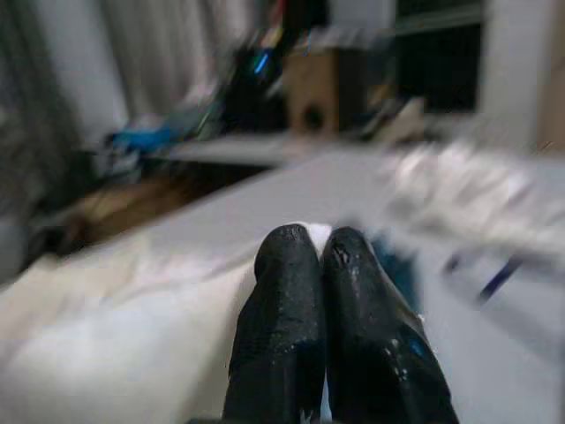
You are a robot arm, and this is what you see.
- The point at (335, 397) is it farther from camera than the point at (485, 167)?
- no
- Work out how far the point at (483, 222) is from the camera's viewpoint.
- 54.5 cm
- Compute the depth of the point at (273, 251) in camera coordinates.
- 7.7 cm
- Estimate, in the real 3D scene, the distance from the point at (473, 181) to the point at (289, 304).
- 61.8 cm
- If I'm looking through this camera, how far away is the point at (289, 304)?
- 6.1 cm
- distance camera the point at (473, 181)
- 58.8 cm
